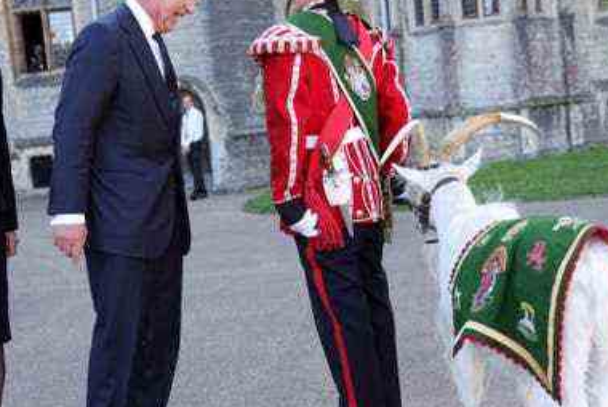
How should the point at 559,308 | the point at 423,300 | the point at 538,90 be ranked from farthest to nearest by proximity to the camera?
the point at 538,90
the point at 423,300
the point at 559,308

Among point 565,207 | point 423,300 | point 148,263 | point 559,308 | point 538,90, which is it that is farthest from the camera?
point 538,90

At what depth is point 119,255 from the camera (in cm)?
400

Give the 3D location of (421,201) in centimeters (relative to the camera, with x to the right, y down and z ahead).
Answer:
(54, -1, 421)

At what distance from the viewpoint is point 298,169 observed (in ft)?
13.9

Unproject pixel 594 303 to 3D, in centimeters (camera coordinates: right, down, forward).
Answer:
(101, 35, 319)

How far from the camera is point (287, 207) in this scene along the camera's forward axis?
4.23 metres

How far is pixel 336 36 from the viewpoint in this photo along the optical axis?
4301 mm

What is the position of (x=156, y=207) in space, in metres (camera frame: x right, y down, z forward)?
(-0.67, 0.02, 4.09)

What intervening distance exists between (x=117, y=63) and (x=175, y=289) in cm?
115

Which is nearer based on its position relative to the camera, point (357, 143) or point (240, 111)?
point (357, 143)

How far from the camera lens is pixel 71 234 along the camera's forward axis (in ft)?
12.6

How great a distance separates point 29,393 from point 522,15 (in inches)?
605

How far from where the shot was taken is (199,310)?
7.52 meters

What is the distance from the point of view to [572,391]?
3.20 meters

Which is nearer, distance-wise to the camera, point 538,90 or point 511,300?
point 511,300

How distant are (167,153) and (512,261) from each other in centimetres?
168

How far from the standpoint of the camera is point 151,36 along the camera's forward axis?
4.13m

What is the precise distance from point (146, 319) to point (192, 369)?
1.57 metres

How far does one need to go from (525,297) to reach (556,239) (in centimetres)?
24

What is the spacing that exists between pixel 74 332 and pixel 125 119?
3.56m

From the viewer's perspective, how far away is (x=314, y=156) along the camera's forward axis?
4235 millimetres

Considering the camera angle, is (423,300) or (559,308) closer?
(559,308)
